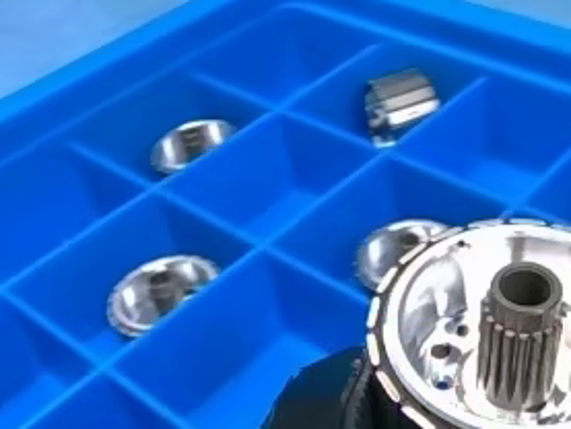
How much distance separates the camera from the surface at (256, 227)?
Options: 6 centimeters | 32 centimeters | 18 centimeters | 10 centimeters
32 centimeters
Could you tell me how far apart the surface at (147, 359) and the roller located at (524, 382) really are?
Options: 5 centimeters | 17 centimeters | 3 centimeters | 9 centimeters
17 centimeters
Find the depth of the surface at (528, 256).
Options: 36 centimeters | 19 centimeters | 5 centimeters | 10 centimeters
10 centimeters
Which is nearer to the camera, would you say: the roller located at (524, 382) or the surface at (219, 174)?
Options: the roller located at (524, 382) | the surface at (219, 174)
the roller located at (524, 382)
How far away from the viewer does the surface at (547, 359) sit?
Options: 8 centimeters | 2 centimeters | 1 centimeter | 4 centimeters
8 centimeters
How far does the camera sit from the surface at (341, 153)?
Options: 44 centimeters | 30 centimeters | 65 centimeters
30 centimeters
